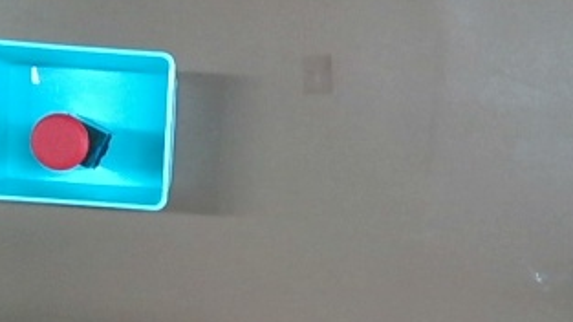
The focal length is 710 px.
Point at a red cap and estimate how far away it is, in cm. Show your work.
Location: (59, 134)
Edges: (32, 141), (88, 141)
Span in pixels = 88 − 32 = 56 px
Actual span ≈ 3.8 cm
Depth = focal length × actual span / span in pixels = 710 × 3.8 / 56 = 48.2 cm
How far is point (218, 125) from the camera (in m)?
0.559
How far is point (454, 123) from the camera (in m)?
0.567
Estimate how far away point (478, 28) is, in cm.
56.0
